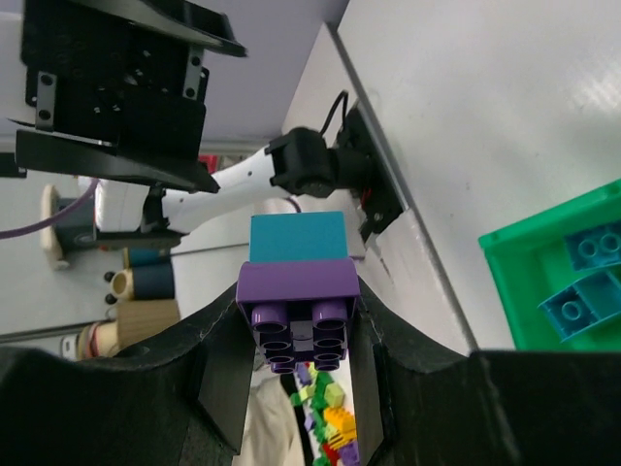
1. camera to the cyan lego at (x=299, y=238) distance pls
12.6cm.
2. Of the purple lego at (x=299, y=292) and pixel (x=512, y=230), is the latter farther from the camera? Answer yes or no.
Yes.
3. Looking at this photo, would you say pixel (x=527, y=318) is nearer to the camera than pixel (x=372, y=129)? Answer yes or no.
Yes.
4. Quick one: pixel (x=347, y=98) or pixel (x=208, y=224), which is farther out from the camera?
Pixel (x=208, y=224).
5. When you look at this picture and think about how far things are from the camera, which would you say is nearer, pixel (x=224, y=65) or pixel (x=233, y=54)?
Pixel (x=233, y=54).
